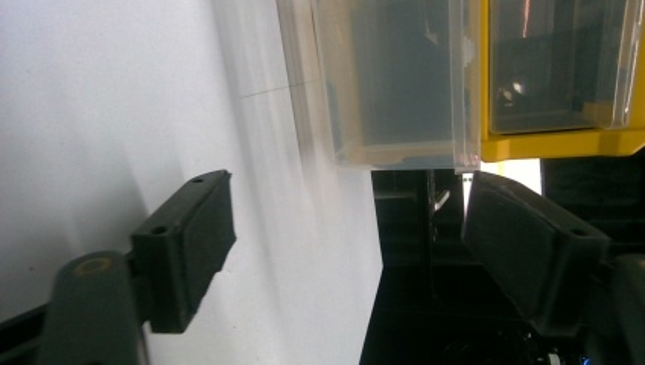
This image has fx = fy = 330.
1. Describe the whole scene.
A pale, smooth surface fills the left side, with dark gripper fingers reaching in from both lower corners. At the top are clear plastic containers, one of them set in a yellow frame. The lower right is mostly dark, with a small bright patch below the yellow frame.
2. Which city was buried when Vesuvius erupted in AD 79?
Pompeii was buried by the eruption, along with nearby towns such as Herculaneum.
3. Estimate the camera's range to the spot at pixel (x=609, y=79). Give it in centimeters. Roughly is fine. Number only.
21
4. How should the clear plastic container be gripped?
Gently, by its edges, without squeezing hard.
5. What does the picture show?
It shows a gripper's two dark fingers over a pale surface, near clear plastic containers and a yellow frame.
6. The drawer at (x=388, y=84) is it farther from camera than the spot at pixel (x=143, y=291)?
yep
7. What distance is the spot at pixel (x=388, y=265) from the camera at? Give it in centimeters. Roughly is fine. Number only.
131
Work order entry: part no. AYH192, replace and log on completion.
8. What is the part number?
AYH192
